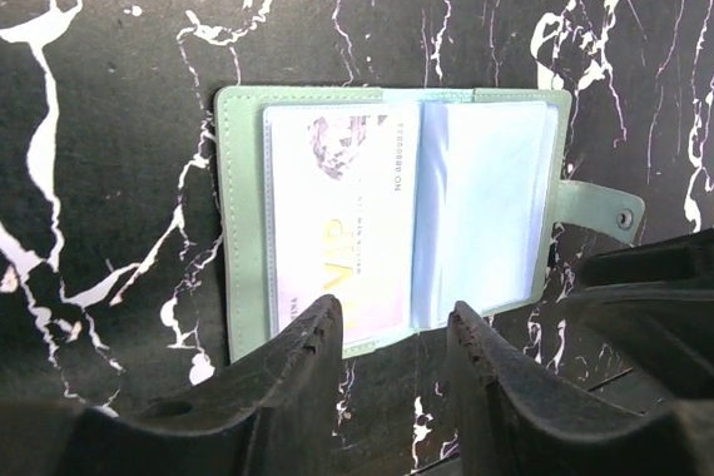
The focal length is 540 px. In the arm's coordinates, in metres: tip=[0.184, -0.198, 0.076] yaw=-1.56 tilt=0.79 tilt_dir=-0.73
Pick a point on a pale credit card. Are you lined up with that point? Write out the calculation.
Pale credit card: at (342, 148)
Spot straight below the gripper: (308, 252)
Offset right in the image ≈ 0.015 m
Offset up in the image ≈ 0.035 m
Image right, in the arm's axes = (cos(yaw), sin(yaw)) = (cos(-1.56), sin(-1.56)) = (0.011, -1.000)
Image up, in the arm's axes = (-sin(yaw), cos(yaw)) = (1.000, 0.011)
Move = offset right · image right + offset up · image up = 0.015 · (0.011, -1.000) + 0.035 · (1.000, 0.011) = (0.035, -0.015) m
Goal = tip + move = (0.184, -0.198) + (0.035, -0.015) = (0.219, -0.213) m
Length of the move = √(0.035² + (-0.015)²) = 0.038 m
Lined up (within 0.02 m)? 0.038 ≥ 0.02, so no
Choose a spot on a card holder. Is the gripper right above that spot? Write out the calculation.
Card holder: at (494, 196)
Spot straight below the gripper: (308, 252)
Offset right in the image ≈ 0.084 m
Offset up in the image ≈ 0.010 m
Image right, in the arm's axes = (cos(yaw), sin(yaw)) = (cos(-1.56), sin(-1.56)) = (0.011, -1.000)
Image up, in the arm's axes = (-sin(yaw), cos(yaw)) = (1.000, 0.011)
Move = offset right · image right + offset up · image up = 0.084 · (0.011, -1.000) + 0.010 · (1.000, 0.011) = (0.011, -0.084) m
Goal = tip + move = (0.184, -0.198) + (0.011, -0.084) = (0.195, -0.282) m
Length of the move = √(0.011² + (-0.084)²) = 0.085 m
Lined up (within 0.02 m)? 0.085 ≥ 0.02, so no
